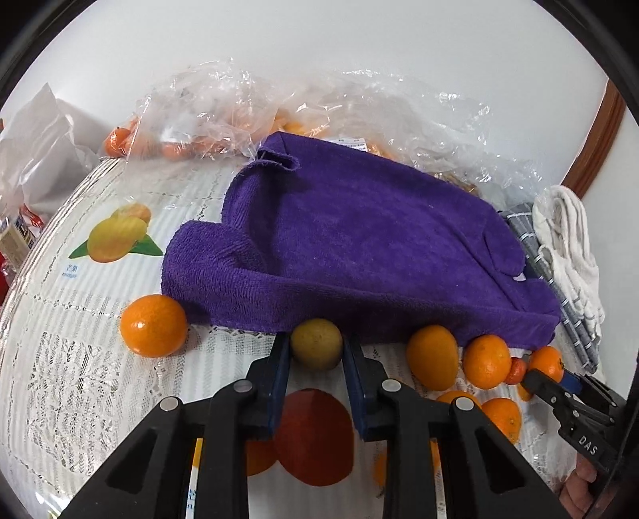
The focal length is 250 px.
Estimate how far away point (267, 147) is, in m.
0.20
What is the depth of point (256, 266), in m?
0.12
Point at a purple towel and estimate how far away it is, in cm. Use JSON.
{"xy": [354, 238], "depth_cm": 19.7}
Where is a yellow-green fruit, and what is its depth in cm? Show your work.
Location: (316, 341)
Edges: (290, 344), (342, 344)
Span in the image = 342 - 290 = 52 px
Actual span ≈ 2.4 cm
Depth = focal length · actual span / span in the image = 250 · 2.4 / 52 = 11.5 cm
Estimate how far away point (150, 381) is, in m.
0.10
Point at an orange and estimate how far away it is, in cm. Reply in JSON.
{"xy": [154, 327], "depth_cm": 9.3}
